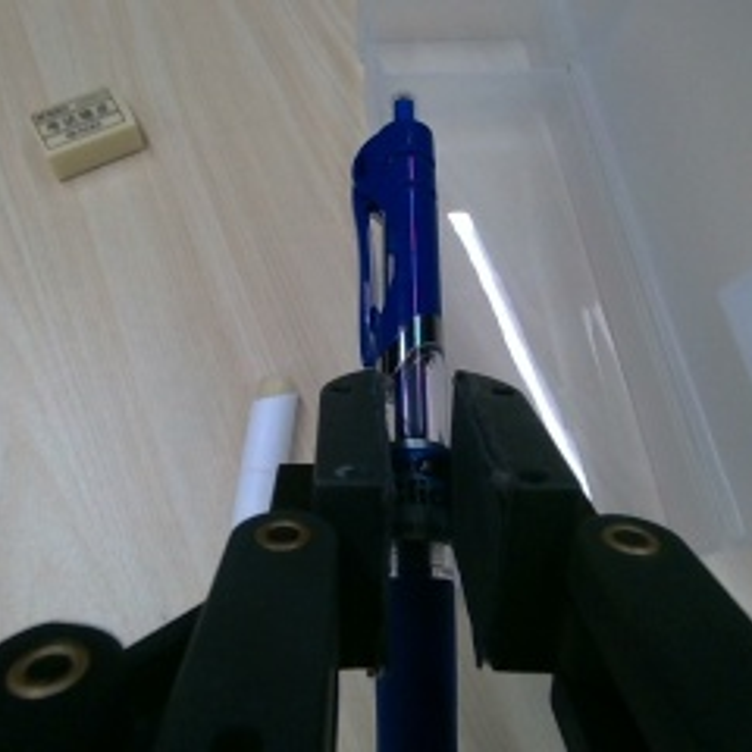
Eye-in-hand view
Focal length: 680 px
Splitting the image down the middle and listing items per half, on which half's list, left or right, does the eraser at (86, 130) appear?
left
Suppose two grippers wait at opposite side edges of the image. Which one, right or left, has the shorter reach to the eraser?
left
